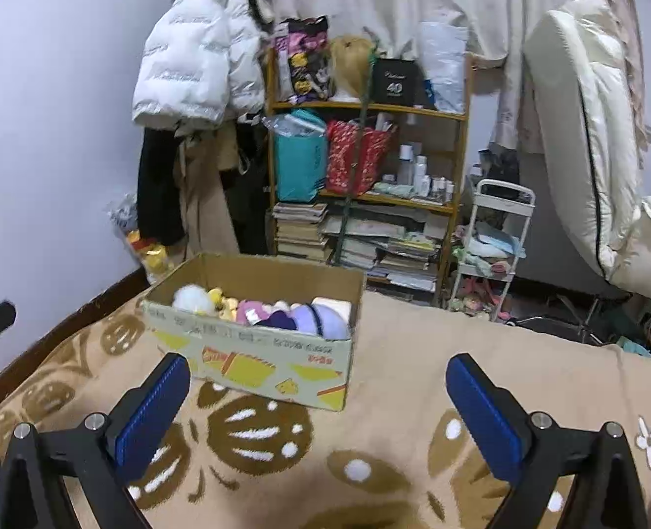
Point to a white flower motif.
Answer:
(650, 439)

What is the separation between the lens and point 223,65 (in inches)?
28.85

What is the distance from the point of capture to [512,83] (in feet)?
2.678

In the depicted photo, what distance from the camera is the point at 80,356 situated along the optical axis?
1.196 feet

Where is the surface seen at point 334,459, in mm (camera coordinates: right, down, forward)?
(10, 205, 274)

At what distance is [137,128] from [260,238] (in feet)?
2.468

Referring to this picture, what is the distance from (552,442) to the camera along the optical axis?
5.2 cm

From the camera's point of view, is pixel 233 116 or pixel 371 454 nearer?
pixel 371 454

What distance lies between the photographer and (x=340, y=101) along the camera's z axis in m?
0.969

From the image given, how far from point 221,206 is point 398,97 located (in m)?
0.758

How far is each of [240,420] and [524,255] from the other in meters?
0.981

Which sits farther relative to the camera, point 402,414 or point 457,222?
point 457,222

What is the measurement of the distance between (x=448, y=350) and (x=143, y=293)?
22.37 inches

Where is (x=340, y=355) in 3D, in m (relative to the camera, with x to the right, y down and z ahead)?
(0.014, 0.086, 0.280)

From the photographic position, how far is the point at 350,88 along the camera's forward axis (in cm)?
94.6

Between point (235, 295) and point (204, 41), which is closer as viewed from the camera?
point (235, 295)

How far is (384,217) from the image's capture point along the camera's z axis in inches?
45.09

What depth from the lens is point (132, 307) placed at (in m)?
0.491
